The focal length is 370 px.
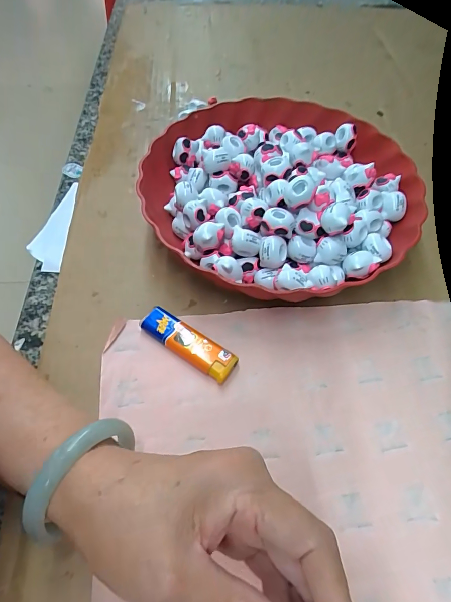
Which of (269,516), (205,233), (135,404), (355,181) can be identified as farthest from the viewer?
(355,181)

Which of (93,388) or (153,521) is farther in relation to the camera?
(93,388)

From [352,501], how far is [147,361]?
16.6cm

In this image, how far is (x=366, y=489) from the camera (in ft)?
0.772

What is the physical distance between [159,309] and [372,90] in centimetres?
40.0

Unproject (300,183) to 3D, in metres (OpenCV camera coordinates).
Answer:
(0.057, -0.089, 0.283)

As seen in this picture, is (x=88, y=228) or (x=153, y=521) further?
(x=88, y=228)

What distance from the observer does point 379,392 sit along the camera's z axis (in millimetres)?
271

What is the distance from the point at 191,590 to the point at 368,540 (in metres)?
0.131

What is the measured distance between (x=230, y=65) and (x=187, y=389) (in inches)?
19.35

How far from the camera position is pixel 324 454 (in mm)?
246

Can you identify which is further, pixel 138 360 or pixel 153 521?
pixel 138 360

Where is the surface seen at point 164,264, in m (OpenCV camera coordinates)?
(-0.055, -0.033, 0.336)

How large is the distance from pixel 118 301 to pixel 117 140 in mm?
220

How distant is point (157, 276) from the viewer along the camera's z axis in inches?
12.88

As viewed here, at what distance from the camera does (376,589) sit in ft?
0.683

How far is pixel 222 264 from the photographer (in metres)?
0.285

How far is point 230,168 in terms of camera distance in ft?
1.098

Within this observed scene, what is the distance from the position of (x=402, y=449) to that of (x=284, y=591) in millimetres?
124

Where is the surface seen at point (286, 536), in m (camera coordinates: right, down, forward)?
(0.024, 0.092, 0.145)

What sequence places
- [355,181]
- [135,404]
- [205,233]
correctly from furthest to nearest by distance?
1. [355,181]
2. [205,233]
3. [135,404]

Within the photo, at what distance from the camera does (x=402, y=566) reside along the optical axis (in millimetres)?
214

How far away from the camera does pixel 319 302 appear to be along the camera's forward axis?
309 millimetres
